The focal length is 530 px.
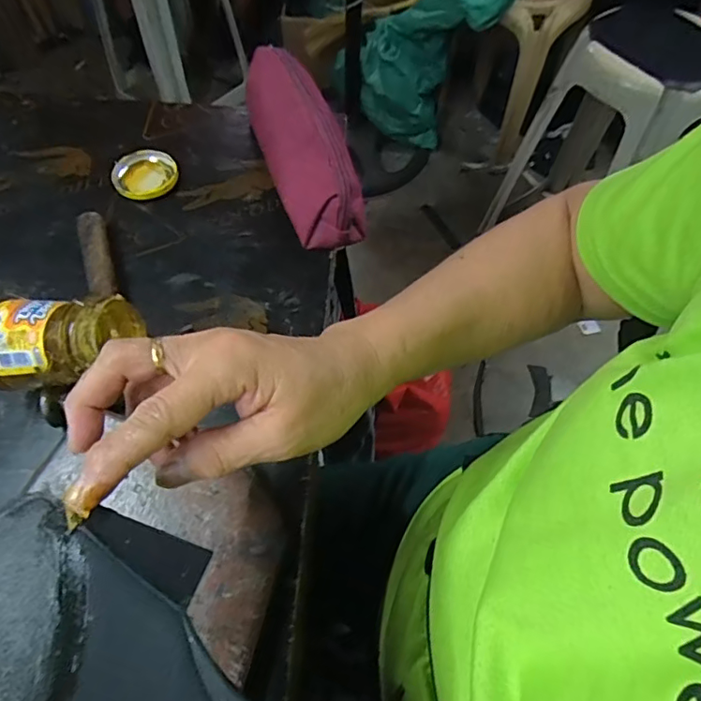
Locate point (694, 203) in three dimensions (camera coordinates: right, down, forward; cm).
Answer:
(15.1, -6.4, 23.1)

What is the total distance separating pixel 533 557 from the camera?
0.772ft

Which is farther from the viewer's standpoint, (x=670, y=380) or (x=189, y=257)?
(x=189, y=257)

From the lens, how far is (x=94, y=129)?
54.8 cm

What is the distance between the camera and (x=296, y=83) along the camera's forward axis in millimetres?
483

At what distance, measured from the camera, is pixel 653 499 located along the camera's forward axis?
0.20 meters

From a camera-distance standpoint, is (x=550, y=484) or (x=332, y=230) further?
(x=332, y=230)

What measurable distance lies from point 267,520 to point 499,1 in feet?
4.16

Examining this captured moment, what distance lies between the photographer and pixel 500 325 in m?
0.33

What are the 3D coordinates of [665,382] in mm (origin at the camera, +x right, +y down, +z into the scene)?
(125, 13, 210)

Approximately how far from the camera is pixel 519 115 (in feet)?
4.76

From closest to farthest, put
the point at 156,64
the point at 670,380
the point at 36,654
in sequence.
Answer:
1. the point at 36,654
2. the point at 670,380
3. the point at 156,64

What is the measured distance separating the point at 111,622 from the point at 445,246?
1.39 metres

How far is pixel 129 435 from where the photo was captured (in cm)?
21.3

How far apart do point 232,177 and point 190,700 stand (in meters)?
0.44

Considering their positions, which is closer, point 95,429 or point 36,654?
point 36,654

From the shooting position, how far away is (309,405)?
0.24 m

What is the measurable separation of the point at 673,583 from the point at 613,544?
0.02 metres

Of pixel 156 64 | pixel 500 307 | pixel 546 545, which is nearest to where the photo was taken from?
pixel 546 545

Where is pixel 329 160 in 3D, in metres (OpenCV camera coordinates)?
(-0.018, -0.159, 0.441)

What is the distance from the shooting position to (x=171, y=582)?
206 millimetres

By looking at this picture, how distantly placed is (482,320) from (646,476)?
0.14 meters

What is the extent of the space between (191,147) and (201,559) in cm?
45.0
